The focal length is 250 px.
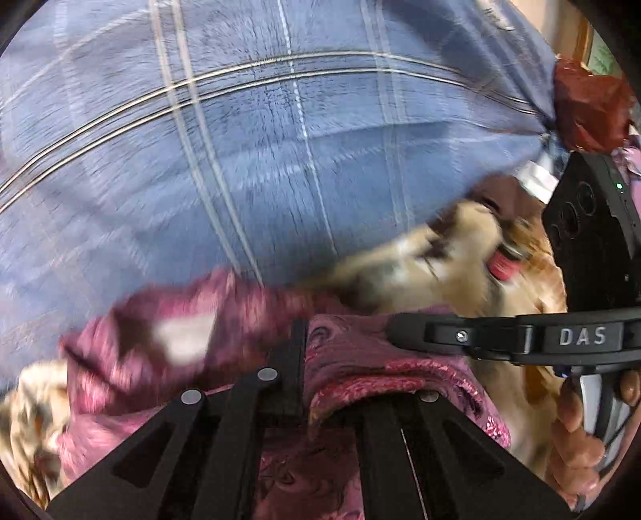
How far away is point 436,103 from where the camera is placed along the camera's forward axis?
180 mm

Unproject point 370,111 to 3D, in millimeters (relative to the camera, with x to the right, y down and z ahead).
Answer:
(50, -126, 174)

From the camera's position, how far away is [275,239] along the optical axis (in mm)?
219

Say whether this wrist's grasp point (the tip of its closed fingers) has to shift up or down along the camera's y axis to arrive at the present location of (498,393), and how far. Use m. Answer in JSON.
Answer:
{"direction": "down", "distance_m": 0.114}

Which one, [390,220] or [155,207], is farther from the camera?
[390,220]

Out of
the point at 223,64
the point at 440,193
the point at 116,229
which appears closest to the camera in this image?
the point at 223,64

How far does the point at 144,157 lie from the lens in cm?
14.5

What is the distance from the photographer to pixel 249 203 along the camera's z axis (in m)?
0.19

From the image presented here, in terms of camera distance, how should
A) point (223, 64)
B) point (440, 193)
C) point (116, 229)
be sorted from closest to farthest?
1. point (223, 64)
2. point (116, 229)
3. point (440, 193)

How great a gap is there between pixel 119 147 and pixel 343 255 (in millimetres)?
231

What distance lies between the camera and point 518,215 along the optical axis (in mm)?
239

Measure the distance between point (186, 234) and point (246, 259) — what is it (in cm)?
6.0

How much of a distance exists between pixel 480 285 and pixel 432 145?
0.18 meters

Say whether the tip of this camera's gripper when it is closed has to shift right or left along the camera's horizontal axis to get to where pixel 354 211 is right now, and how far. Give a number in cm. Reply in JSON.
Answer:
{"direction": "right", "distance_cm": 4.1}

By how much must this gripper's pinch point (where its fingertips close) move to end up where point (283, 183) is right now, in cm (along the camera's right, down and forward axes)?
(-2.2, -9.9, 6.1)

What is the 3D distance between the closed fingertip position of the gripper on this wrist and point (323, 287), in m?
0.13

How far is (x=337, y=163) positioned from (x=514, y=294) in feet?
0.92

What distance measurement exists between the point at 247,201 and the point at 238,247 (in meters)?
0.04

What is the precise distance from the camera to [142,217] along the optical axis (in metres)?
0.17

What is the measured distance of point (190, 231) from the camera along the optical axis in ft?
0.63

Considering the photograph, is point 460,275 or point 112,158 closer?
point 112,158

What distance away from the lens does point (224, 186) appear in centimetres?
18.0

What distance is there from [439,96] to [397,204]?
0.12 m

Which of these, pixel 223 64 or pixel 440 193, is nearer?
pixel 223 64

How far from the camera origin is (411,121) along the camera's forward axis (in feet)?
0.61

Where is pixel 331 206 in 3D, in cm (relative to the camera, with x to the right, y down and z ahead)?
(1.8, -4.9, 21.5)

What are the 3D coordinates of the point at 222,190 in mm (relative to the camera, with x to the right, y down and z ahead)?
(-70, -57, 181)
